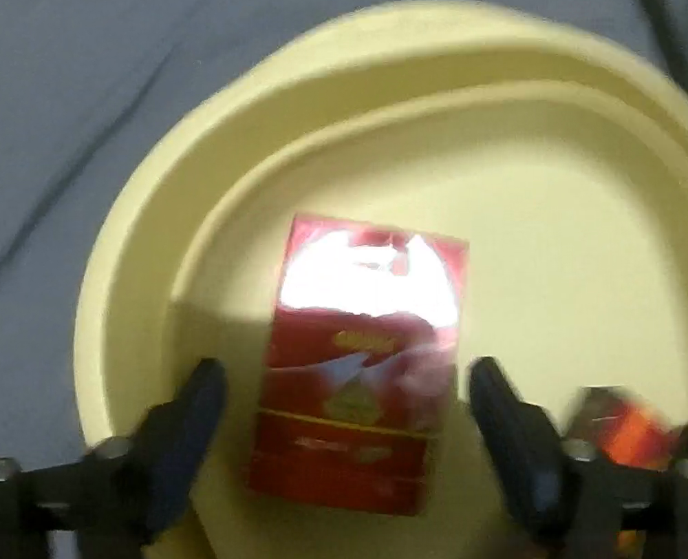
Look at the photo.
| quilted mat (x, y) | not in view |
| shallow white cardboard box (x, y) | not in this picture |
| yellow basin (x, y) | (589, 242) |
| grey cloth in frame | yes |
